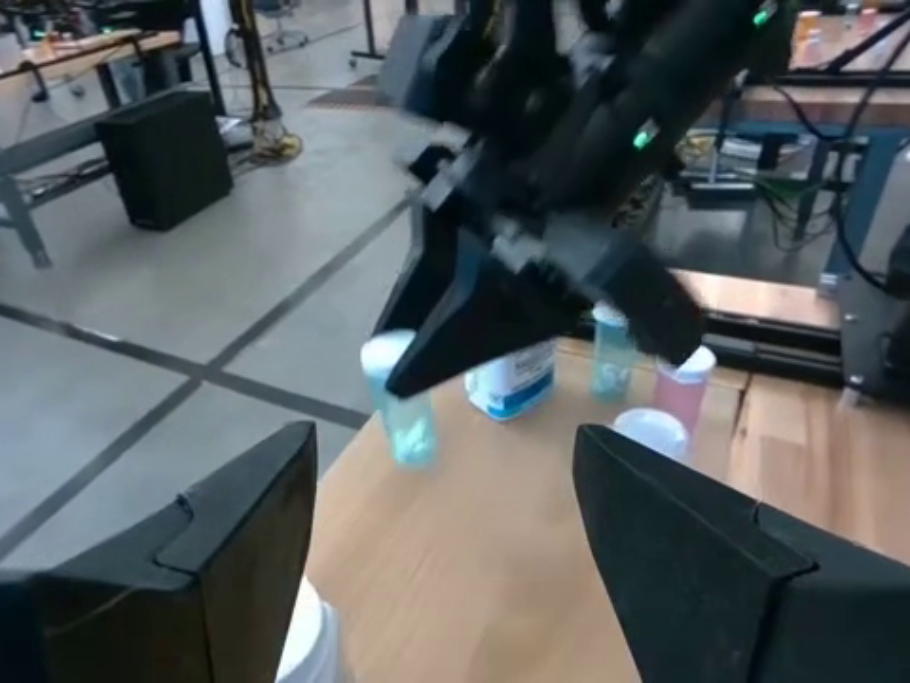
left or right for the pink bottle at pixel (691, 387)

Right.

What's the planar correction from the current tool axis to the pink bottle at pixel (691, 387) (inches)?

Right: 5.2in, down: 2.6in.

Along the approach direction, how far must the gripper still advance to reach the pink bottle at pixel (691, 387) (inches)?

7.1in.

